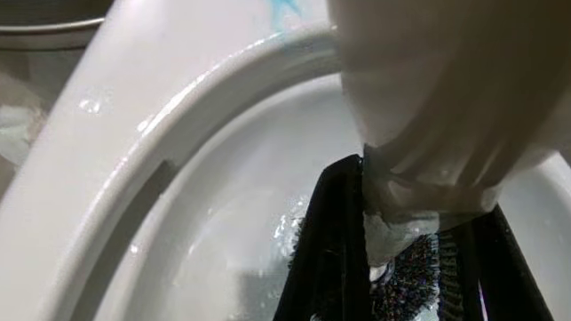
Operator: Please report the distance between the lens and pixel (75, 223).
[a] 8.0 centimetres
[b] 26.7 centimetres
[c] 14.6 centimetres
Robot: b
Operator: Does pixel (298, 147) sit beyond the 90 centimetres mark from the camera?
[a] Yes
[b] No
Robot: b
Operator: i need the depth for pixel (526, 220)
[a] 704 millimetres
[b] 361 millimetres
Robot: b
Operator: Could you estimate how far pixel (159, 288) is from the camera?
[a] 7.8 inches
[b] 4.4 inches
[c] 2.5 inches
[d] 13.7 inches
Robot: d
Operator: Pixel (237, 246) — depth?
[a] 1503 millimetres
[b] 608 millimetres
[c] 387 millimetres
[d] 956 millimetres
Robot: c
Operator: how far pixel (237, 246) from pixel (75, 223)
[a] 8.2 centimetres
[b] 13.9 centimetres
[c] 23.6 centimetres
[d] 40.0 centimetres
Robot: b
